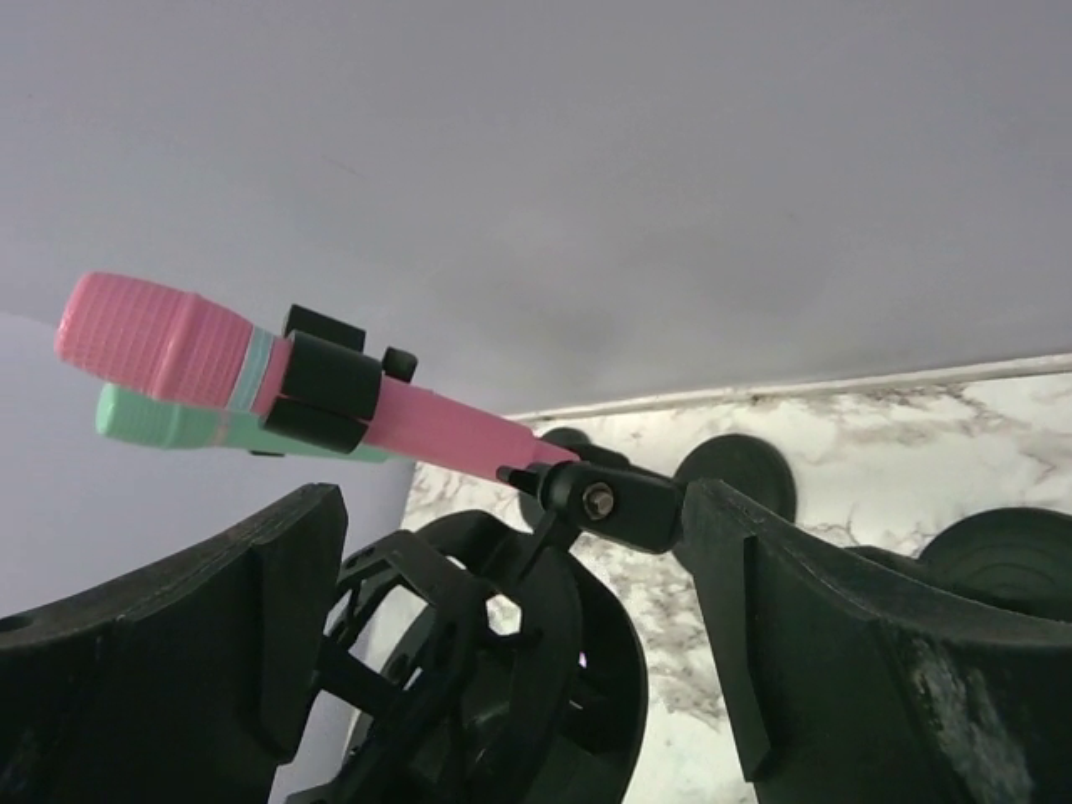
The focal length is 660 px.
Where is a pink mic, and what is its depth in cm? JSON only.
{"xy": [154, 339], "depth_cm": 24.0}
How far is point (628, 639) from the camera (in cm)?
15.0
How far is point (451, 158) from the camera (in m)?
0.307
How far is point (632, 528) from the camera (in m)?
0.177
